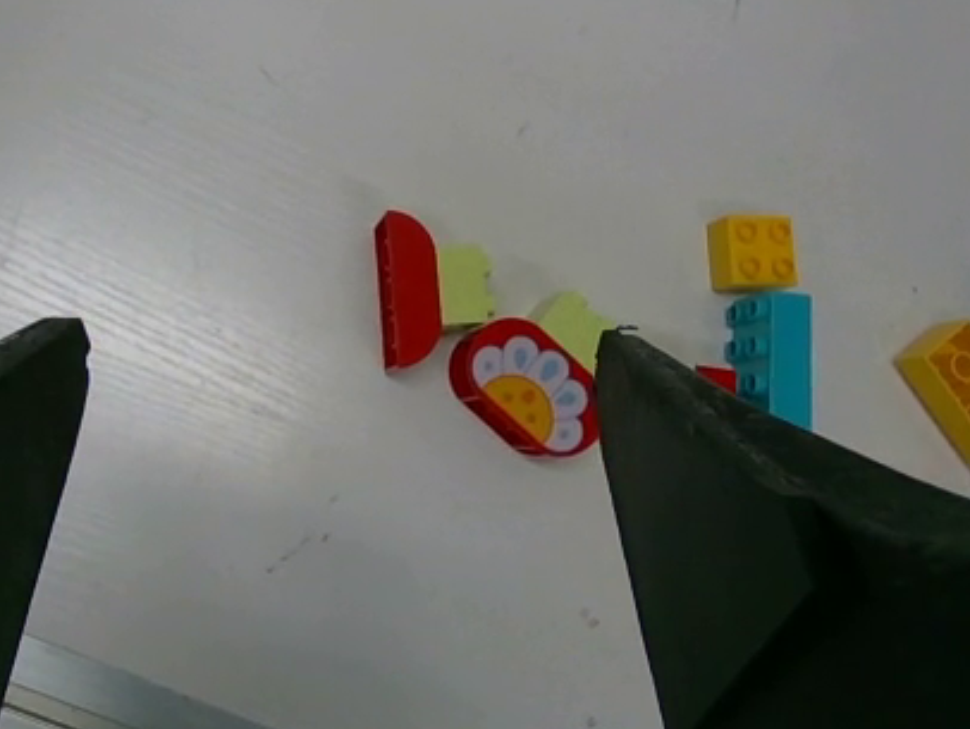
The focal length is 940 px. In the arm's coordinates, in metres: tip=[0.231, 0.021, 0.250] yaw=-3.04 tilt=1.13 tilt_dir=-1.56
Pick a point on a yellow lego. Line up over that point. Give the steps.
Yellow lego: at (949, 364)
Going straight down, the gripper lands at: (251, 423)
Error right in the image ≈ 0.306 m
Error up in the image ≈ 0.027 m
Image right, in the arm's axes = (cos(yaw), sin(yaw)) = (cos(-3.04), sin(-3.04)) = (-0.995, -0.101)
Image up, in the arm's axes = (-sin(yaw), cos(yaw)) = (0.101, -0.995)
Move = error right * image right + error up * image up = 0.306 * (-0.995, -0.101) + 0.027 * (0.101, -0.995) = (-0.302, -0.058) m
Goal = tip + move = (0.231, 0.021) + (-0.302, -0.058) = (-0.071, -0.037) m
Distance to move = sqrt((-0.302)^2 + (-0.058)^2) = 0.308 m
Lined up before the move (within 0.02 m)? 0.308 >= 0.02, so no
